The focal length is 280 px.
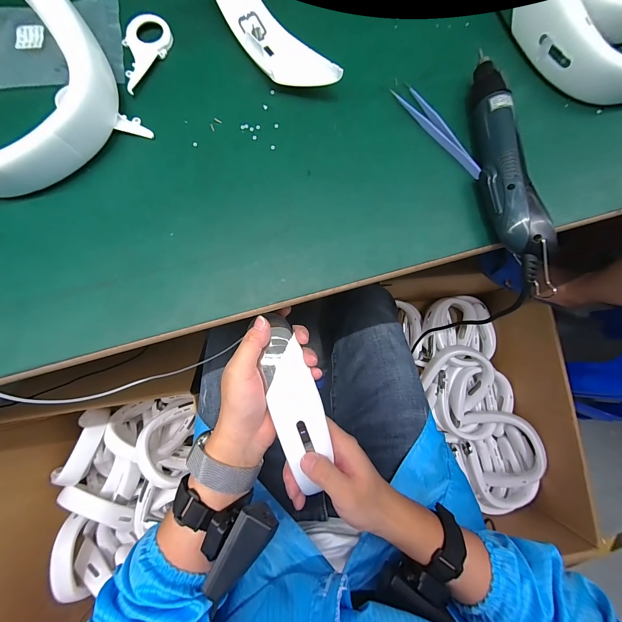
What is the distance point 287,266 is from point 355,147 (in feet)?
0.48

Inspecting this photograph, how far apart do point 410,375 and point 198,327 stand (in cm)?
34.8

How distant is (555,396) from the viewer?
2.573 ft

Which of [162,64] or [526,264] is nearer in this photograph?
[526,264]

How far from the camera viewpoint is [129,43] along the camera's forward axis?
0.975ft

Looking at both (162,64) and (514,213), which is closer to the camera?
(514,213)

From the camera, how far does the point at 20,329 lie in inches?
10.26

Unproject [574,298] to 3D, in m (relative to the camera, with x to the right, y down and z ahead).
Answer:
(0.628, -0.029, 0.674)

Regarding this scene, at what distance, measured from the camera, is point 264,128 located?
0.29 metres

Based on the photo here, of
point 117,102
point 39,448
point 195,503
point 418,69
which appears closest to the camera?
point 195,503

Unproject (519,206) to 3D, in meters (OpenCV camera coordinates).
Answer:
(0.186, -0.093, 0.253)

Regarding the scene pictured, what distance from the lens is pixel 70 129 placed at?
0.24 m

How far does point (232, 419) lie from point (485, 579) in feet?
0.92

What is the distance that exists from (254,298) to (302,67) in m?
0.23

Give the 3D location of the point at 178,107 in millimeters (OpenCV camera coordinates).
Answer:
(-138, -212, 294)

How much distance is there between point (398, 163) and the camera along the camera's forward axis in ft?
0.94

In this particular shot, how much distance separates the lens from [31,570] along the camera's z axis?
24.76 inches

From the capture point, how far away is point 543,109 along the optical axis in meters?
0.31

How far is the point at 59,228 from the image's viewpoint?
0.895ft

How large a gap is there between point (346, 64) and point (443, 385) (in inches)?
35.53

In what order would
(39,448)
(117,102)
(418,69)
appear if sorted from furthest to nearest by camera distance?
(39,448)
(418,69)
(117,102)

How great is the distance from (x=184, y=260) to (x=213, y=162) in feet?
0.34
